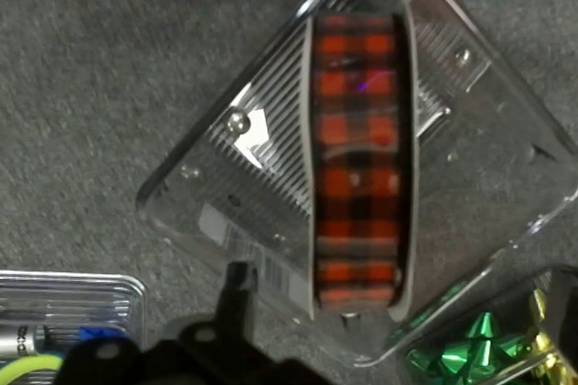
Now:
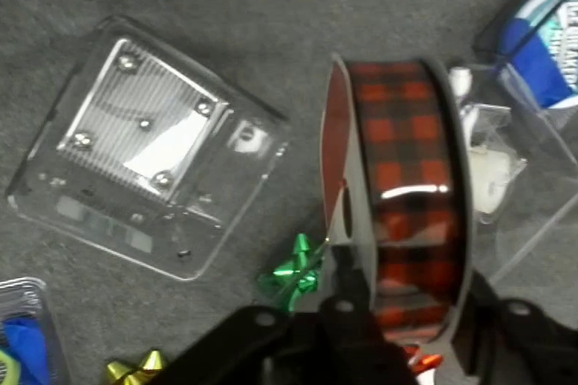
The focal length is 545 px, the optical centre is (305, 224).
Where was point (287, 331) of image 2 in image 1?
on the gripper
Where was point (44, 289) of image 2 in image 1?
[142, 295]
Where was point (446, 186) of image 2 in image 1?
moved
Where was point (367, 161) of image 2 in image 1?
moved
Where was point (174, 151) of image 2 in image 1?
hidden
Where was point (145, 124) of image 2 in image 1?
hidden
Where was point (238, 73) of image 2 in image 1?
[491, 73]
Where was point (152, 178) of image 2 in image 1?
hidden
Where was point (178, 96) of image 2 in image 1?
hidden
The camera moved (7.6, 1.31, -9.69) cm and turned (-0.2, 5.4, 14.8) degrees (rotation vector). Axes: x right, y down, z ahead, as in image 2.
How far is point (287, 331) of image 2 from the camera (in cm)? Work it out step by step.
In image 1: it moves with the camera, so can't triangulate
Depth ≈ 12.0 cm
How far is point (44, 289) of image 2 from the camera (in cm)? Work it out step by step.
In image 1: (142, 295)
Lens distortion: small
With the camera's turn undone = (142, 295) rotated by (0.2, -5.4, -14.8) degrees = (109, 343)
Disparity in x = 109 − 44 = 65 px
Pixels from centre = 109 − 305 = -196 px
Depth = (focal length × move right − pixels from centre × move ahead) / disparity = (545 × 7.6 − (-196) × (-9.69)) / 65 = (4142 − 1899.24) / 65 = 2242.76 / 65 = 34.5 cm
